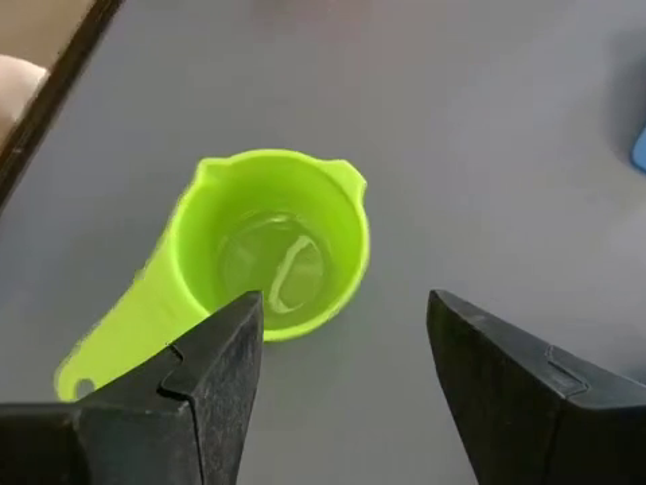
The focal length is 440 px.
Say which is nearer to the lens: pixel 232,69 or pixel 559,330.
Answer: pixel 559,330
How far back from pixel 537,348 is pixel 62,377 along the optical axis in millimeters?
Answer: 89 millimeters
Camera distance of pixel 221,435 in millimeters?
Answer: 73 millimeters
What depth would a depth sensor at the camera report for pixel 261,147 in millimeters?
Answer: 242 millimeters
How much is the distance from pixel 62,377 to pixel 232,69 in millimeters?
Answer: 185 millimeters
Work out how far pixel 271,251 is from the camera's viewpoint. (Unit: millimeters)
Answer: 221 millimeters
